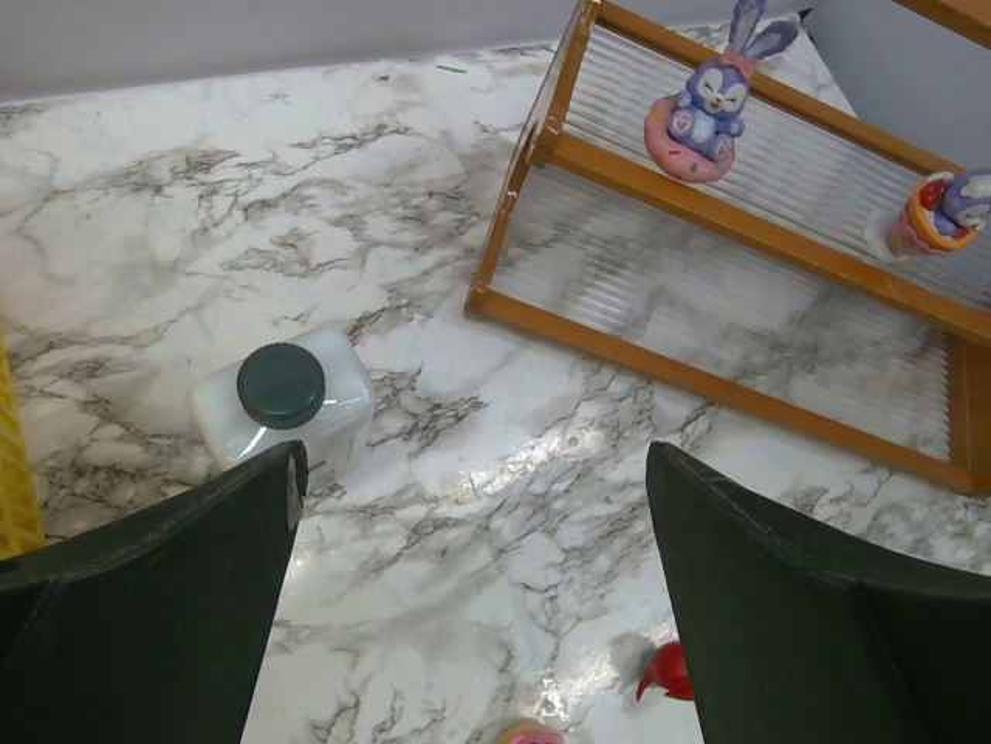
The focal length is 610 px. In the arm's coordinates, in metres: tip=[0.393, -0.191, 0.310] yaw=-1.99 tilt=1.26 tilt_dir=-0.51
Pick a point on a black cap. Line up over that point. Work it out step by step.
Black cap: pixel (281, 380)
Where the gripper would land: (375, 560)
Gap right in the picture ~ -0.058 m
Gap up in the picture ~ 0.055 m
Picture right, in the arm's axes = (cos(yaw), sin(yaw)) = (cos(-1.99), sin(-1.99)) = (-0.407, -0.913)
Picture up, in the arm's axes = (-sin(yaw), cos(yaw)) = (0.913, -0.407)
Move = gap right * picture right + gap up * picture up = -0.058 * (-0.407, -0.913) + 0.055 * (0.913, -0.407) = (0.074, 0.031) m
Goal = tip + move = (0.393, -0.191) + (0.074, 0.031) = (0.467, -0.160) m
Distance to move = sqrt(0.074**2 + 0.031**2) = 0.080 m
Already lined up (within 0.02 m)? 0.080 >= 0.02, so no
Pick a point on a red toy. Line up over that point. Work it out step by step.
Red toy: pixel (666, 670)
Where the gripper would land: (375, 560)
Gap right in the picture ~ 0.189 m
Gap up in the picture ~ -0.069 m
Picture right, in the arm's axes = (cos(yaw), sin(yaw)) = (cos(-1.99), sin(-1.99)) = (-0.407, -0.913)
Picture up, in the arm's axes = (-sin(yaw), cos(yaw)) = (0.913, -0.407)
Move = gap right * picture right + gap up * picture up = 0.189 * (-0.407, -0.913) + (-0.069) * (0.913, -0.407) = (-0.140, -0.144) m
Goal = tip + move = (0.393, -0.191) + (-0.140, -0.144) = (0.253, -0.335) m
Distance to move = sqrt((-0.140)**2 + (-0.144)**2) = 0.201 m
Already lined up (within 0.02 m)? 0.201 >= 0.02, so no
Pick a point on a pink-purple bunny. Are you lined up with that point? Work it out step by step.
Pink-purple bunny: pixel (706, 123)
Where the gripper would land: (375, 560)
Gap right in the picture ~ 0.163 m
Gap up in the picture ~ 0.239 m
Picture right, in the arm's axes = (cos(yaw), sin(yaw)) = (cos(-1.99), sin(-1.99)) = (-0.407, -0.913)
Picture up, in the arm's axes = (-sin(yaw), cos(yaw)) = (0.913, -0.407)
Move = gap right * picture right + gap up * picture up = 0.163 * (-0.407, -0.913) + 0.239 * (0.913, -0.407) = (0.152, -0.246) m
Goal = tip + move = (0.393, -0.191) + (0.152, -0.246) = (0.545, -0.437) m
Distance to move = sqrt(0.152**2 + (-0.246)**2) = 0.289 m
Lined up (within 0.02 m)? 0.289 >= 0.02, so no
